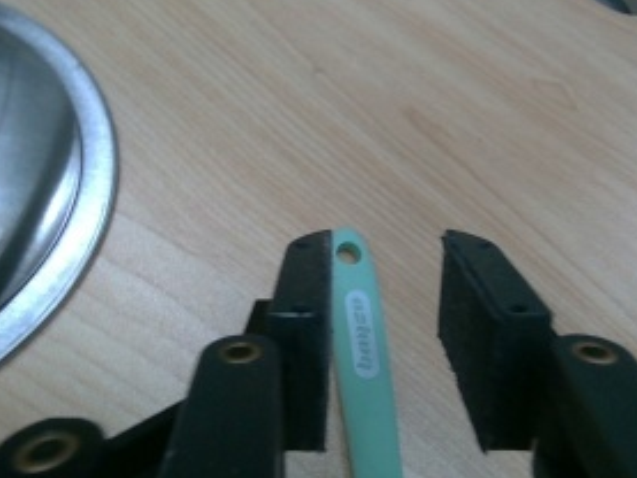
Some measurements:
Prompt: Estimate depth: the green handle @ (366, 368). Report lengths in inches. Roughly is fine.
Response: The green handle @ (366, 368) sits about 5 inches away.

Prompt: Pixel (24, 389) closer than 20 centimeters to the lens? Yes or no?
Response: yes

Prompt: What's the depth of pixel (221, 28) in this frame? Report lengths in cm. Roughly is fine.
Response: Around 18 centimeters.

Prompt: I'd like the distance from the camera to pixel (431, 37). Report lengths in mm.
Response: 201 millimeters.

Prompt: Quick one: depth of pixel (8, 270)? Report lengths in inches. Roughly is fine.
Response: About 5 inches.

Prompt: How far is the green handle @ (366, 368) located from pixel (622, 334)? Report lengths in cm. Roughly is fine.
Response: About 9 centimeters apart.

